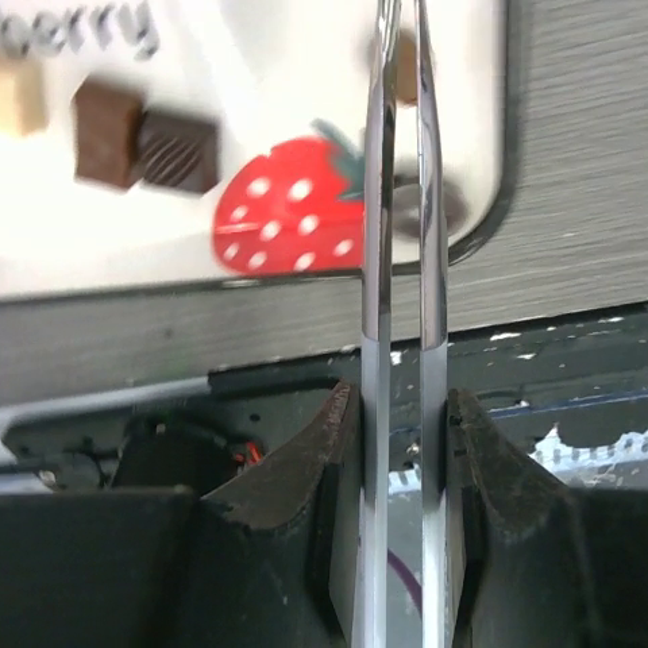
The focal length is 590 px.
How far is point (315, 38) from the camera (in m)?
0.201
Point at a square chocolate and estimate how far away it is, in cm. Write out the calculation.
Position in the image: (176, 135)
Edge pixels: (171, 188), (187, 114)
Size in pixels = √((187 - 171)² + (188 - 114)²) = 76 px
Actual size ≈ 2.8 cm
Distance from the camera = focal length · actual size / size in pixels = 590 · 2.8 / 76 = 21.7 cm
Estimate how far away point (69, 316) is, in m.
0.286
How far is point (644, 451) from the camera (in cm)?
36.6
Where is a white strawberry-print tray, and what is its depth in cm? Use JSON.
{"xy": [255, 64], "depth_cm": 20.6}
